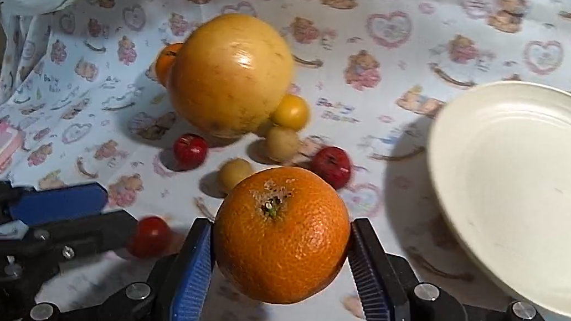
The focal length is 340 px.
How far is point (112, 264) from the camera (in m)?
0.180
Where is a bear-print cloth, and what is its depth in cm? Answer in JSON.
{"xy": [409, 13], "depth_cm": 23.7}
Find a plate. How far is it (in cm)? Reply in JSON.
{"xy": [548, 193], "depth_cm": 16.8}
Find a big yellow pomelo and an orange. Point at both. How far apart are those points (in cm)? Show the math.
Big yellow pomelo: pixel (233, 68), depth ≈ 19.8 cm
Orange: pixel (283, 223), depth ≈ 10.4 cm
Offset in the image plane ≈ 7.4 cm
Depth offset = 19.8 − 10.4 = 9.4 cm
Straight-line distance = √(offset in the image plane² + depth offset²) = √(7.4² + 9.4²) = 12.0 cm
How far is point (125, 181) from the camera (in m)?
0.235
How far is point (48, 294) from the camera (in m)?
0.162
